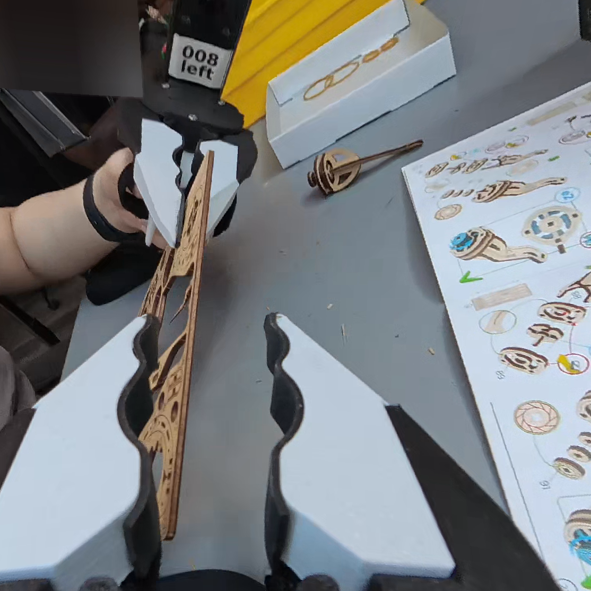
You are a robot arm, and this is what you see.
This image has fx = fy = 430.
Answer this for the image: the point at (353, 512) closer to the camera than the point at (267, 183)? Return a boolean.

True

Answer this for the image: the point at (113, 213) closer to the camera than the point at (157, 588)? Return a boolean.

False

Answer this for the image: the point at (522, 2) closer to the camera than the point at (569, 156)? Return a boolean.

False

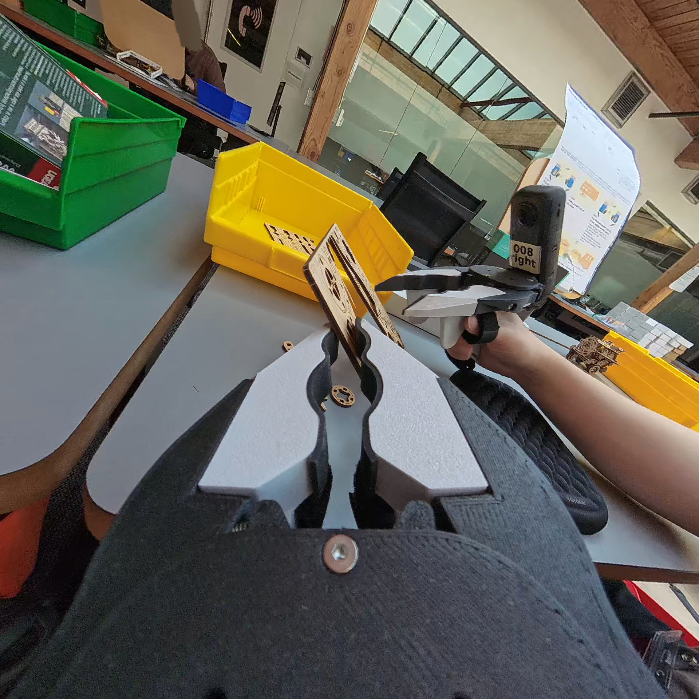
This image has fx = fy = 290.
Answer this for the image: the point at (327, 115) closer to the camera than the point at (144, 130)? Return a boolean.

False

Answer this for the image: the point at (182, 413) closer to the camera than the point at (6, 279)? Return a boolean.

True

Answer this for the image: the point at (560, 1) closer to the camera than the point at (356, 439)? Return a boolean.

False

